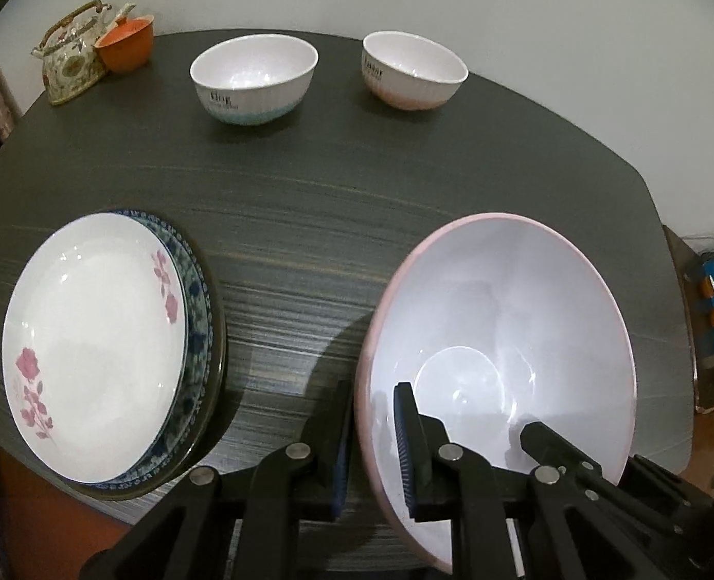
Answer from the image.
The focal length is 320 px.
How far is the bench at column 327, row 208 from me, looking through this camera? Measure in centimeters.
Approximately 23.0 centimeters.
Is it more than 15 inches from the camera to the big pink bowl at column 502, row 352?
No.
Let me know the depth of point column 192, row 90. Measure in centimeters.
About 26.4 centimeters from the camera.
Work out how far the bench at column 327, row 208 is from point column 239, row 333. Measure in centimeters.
~11.0 centimeters
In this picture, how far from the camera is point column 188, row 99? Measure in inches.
Looks like 10.1 inches.
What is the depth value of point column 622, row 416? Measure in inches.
Close to 4.4 inches.
